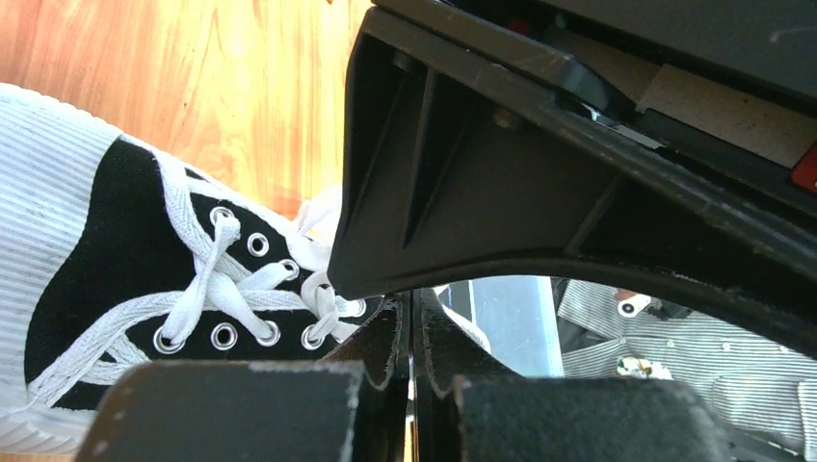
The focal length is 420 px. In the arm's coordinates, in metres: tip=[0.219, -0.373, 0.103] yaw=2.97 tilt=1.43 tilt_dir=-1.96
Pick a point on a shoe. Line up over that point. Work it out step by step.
Shoe: pixel (115, 259)
Spot straight below the gripper: (239, 314)
Gap right in the picture ≈ -0.073 m
Gap up in the picture ≈ -0.006 m (measured in the arm's xy plane; from this camera angle, the point appears above the landing spot)
Picture right, in the arm's axes = (cos(yaw), sin(yaw)) = (cos(2.97), sin(2.97)) = (-0.985, 0.171)
Picture up, in the arm's axes = (-sin(yaw), cos(yaw)) = (-0.171, -0.985)
Move = gap right * picture right + gap up * picture up = -0.073 * (-0.985, 0.171) + (-0.006) * (-0.171, -0.985) = (0.073, -0.007) m
New position = tip + move = (0.219, -0.373) + (0.073, -0.007) = (0.292, -0.380) m
Distance to move = sqrt(0.073^2 + (-0.007)^2) = 0.073 m
Lined up before moving (within 0.02 m)? 0.073 >= 0.02, so no
